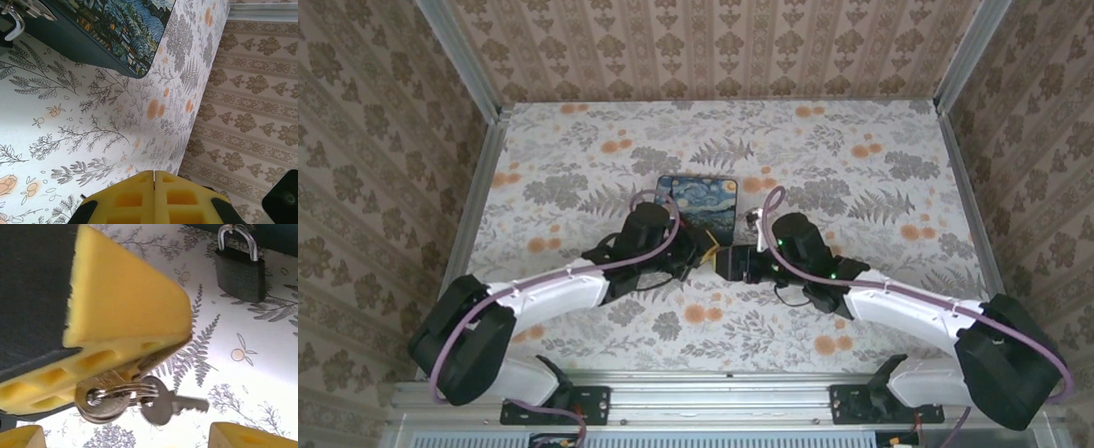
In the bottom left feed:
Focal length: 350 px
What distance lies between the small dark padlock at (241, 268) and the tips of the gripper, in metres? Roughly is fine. I estimate 0.14 m.
